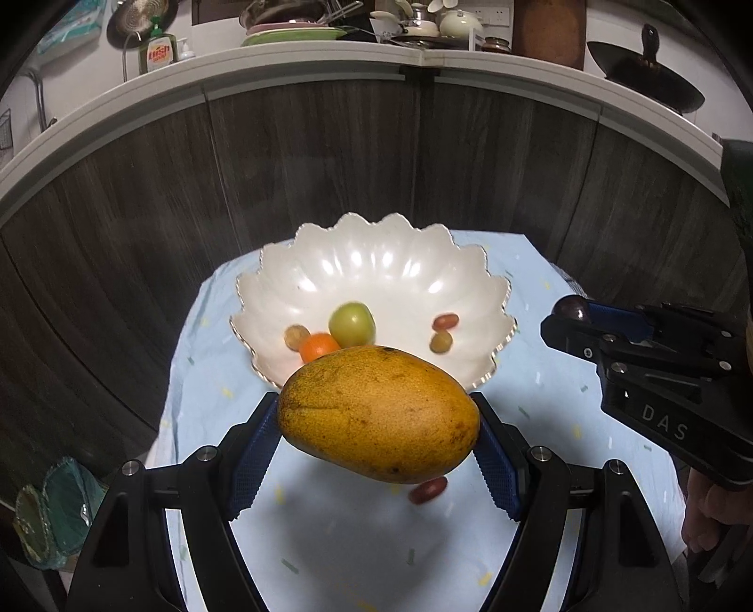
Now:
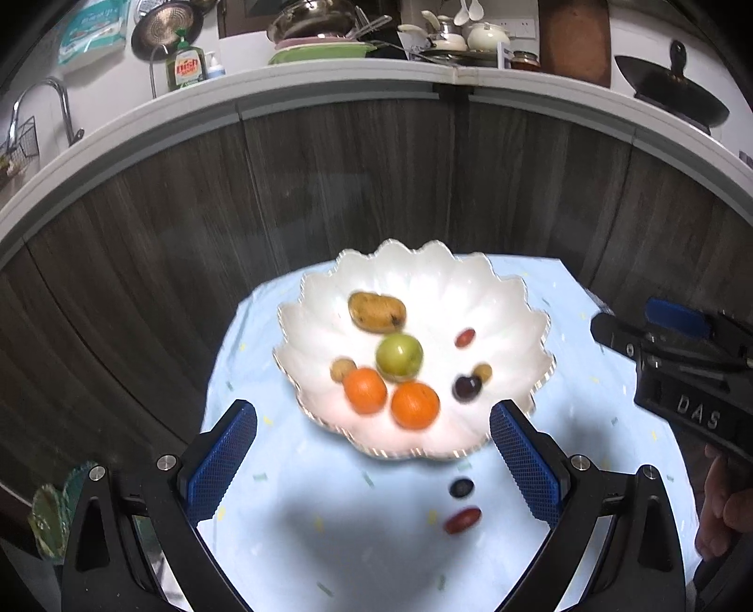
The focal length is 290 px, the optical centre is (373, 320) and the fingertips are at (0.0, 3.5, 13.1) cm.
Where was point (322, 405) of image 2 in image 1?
[279, 371]
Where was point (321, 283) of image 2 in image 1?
[280, 254]
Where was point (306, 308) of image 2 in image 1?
[264, 278]
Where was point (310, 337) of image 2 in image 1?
[268, 306]
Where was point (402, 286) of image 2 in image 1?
[361, 257]
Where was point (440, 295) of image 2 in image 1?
[400, 265]
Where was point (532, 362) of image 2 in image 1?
[492, 326]
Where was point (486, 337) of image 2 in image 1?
[447, 305]
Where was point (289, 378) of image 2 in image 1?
[246, 346]
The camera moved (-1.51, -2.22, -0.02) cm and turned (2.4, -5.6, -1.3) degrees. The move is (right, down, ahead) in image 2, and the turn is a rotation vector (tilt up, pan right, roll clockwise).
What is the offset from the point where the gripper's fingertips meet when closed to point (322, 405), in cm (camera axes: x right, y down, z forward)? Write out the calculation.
In image 1: (279, 371)
Lens distortion: small
Without the rotation = (279, 371) rotated by (-2.4, 5.6, 1.3) degrees = (308, 380)
Parallax in y = 380 - 405 = -25 px
Pixels from centre = 380 - 320 = 60 px
Depth = (focal length * move down - pixels from centre * move ahead) / parallax = (290 * (-2.22) - 60 * (-0.02)) / (-25) = (-643.8 - (-1.2)) / (-25) = -642.6 / (-25) = 25.7 cm
Right of the camera ≈ -4.8 cm
Down from the camera ≈ 7.9 cm
Offset = (right, down, depth) - fingertips = (-4.8, 7.9, 25.7) - (0.0, 3.5, 13.1) = (-4.8, 4.4, 12.6) cm
Between the fingers? no
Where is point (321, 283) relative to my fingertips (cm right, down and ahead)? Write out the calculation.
In image 1: (280, 254)
Lens distortion: too large to triangulate
Depth by eye ≈ 34.6 cm
Right of the camera = (x - centre x) * depth / focal length = (321 - 373) * 34.6 / 290 = -6.2 cm
Down from the camera = (y - centre y) * depth / focal length = (283 - 320) * 34.6 / 290 = -4.4 cm
Offset = (right, down, depth) - fingertips = (-6.2, -4.4, 34.6) - (0.0, 3.5, 13.1) = (-6.2, -7.9, 21.5) cm
Between the fingers? no
